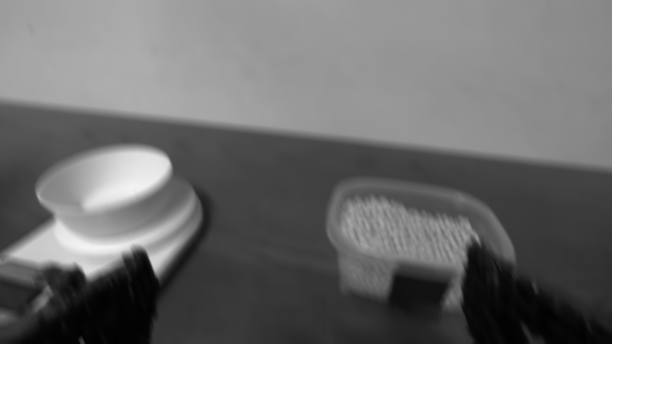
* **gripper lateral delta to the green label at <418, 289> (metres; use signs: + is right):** +0.096
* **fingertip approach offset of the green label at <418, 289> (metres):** 0.124
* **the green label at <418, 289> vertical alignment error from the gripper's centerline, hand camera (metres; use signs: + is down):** +0.128
